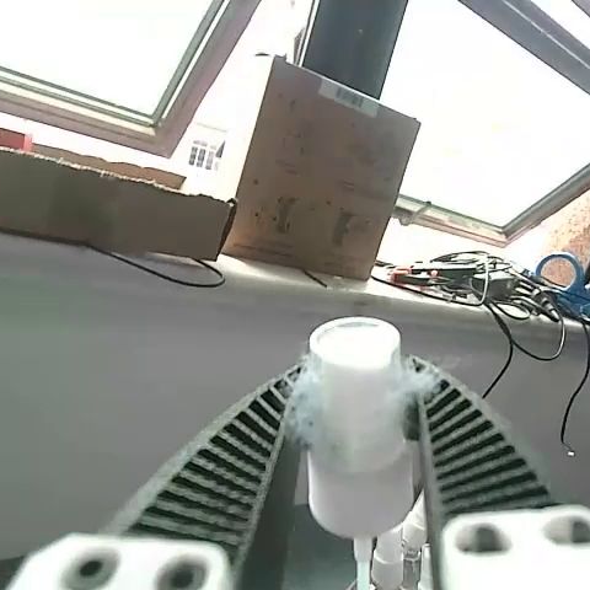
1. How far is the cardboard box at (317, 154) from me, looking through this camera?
~23.1 inches
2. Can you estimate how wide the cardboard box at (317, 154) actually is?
~7.7 inches
